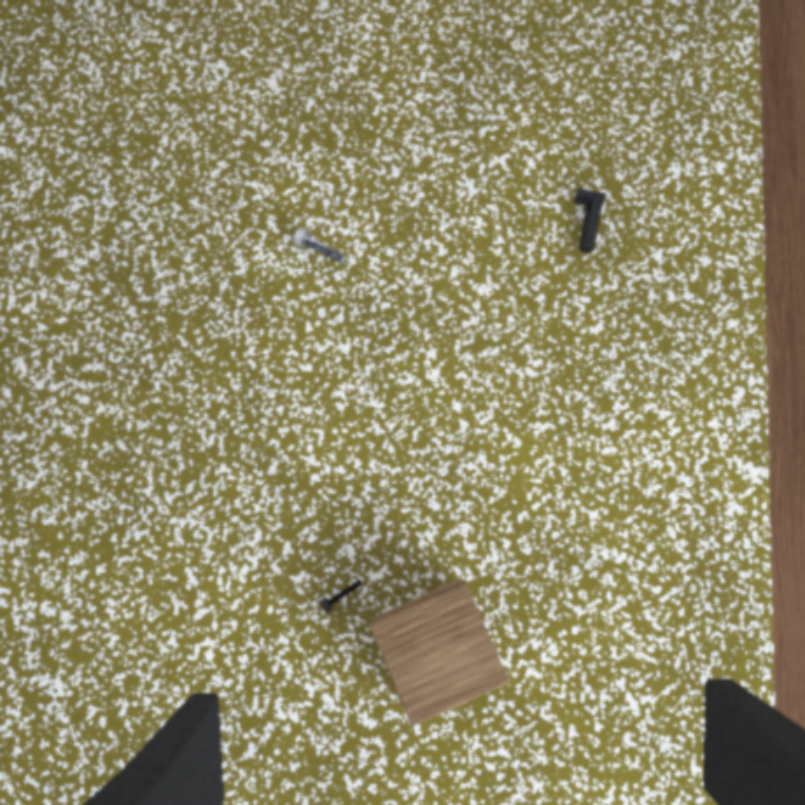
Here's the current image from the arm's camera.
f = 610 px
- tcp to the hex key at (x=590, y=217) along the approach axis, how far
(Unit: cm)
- Moving straight along its axis, the tool tip reaches the level of the hex key at (x=590, y=217) after 25.4 centimetres.
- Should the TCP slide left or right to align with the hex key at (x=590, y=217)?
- To line up with the hex key at (x=590, y=217), the gripper must shift right.
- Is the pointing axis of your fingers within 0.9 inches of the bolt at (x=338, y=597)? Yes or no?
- no
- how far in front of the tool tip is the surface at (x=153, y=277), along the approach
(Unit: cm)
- The axial distance from the jaws to the surface at (x=153, y=277) is 25.4 centimetres.
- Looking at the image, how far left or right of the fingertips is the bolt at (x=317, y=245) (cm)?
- The side offset from the fingertips to the bolt at (x=317, y=245) works out to 5.9 centimetres to the left.
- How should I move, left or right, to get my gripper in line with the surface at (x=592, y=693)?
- Relative to the end effector, the surface at (x=592, y=693) falls on the right.
